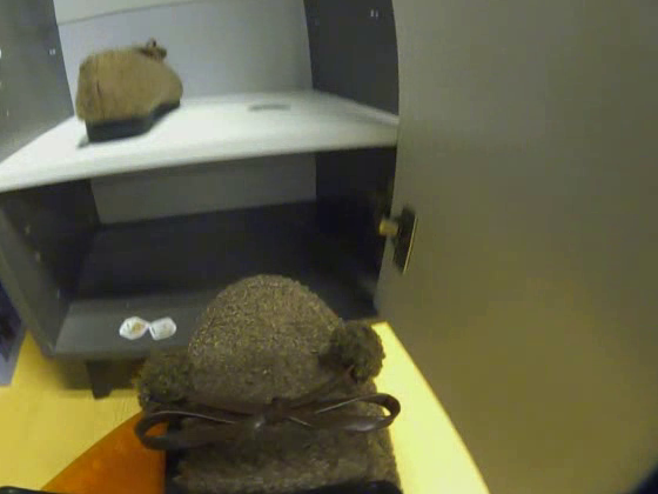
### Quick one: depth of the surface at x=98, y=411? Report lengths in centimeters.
34.0 cm.

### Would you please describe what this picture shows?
An open dark cabinet with a pale upper shelf holds a fuzzy brown shoe, while a similar brown item with a dark bow and pom-poms is close to the camera in front of it.

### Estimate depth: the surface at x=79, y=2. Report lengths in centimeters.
33.2 cm.

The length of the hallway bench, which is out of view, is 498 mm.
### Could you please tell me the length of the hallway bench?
The hallway bench is 498 mm long.

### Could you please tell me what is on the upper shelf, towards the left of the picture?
A fuzzy brown shoe

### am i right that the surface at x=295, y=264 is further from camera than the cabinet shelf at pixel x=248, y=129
Yes.

